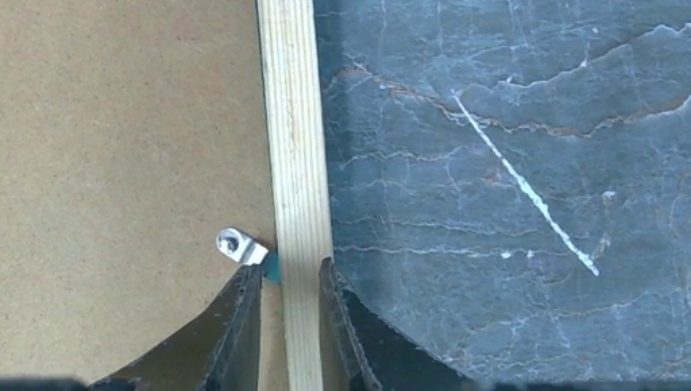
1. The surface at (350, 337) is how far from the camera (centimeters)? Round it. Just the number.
9
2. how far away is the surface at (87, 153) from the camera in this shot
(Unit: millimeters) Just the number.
162
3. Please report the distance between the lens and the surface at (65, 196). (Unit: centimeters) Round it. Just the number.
16
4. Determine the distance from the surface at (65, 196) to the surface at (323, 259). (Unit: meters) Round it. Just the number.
0.08
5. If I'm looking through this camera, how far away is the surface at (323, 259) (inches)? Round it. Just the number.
6
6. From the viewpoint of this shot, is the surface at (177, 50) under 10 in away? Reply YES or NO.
YES
